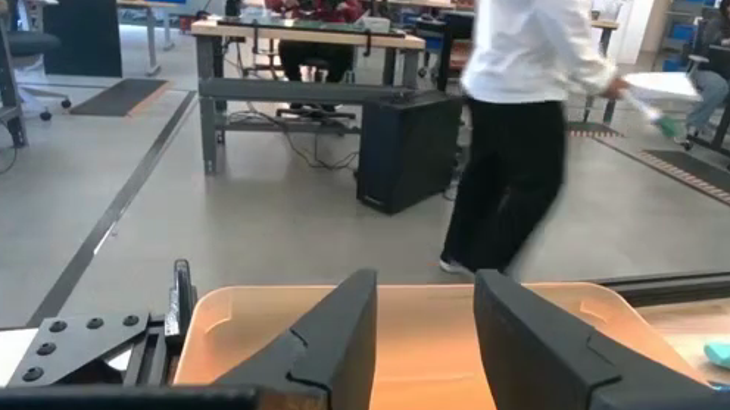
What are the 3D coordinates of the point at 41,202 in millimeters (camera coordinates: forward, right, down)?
(2274, -1511, -14)

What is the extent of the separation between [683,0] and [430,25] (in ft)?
12.476

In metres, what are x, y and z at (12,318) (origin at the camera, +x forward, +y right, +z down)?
(1.543, -1.117, 0.360)

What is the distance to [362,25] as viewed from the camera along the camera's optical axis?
7.830 ft

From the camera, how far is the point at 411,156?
2389 mm

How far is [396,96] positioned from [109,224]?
58.05 inches

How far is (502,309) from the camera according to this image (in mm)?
85

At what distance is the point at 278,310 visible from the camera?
0.278 meters

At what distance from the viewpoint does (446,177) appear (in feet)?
9.045

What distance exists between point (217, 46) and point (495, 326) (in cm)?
282.7

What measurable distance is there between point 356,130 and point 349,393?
9.792 ft

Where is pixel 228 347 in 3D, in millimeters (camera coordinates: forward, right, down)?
(273, -77, 81)

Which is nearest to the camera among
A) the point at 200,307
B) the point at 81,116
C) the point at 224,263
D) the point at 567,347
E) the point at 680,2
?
the point at 567,347

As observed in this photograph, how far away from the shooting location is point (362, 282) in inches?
3.79

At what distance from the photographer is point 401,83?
308.7 cm

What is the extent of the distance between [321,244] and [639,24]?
503.3 centimetres

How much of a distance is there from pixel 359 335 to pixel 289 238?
6.850 feet

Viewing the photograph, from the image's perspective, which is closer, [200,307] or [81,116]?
[200,307]

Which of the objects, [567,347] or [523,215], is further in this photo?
[523,215]

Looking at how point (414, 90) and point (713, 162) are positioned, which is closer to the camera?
point (414, 90)

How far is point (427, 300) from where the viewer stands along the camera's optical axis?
28.6 cm

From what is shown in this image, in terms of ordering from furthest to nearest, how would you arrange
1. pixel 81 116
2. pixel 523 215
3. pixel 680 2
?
pixel 680 2, pixel 81 116, pixel 523 215

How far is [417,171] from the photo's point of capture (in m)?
2.483
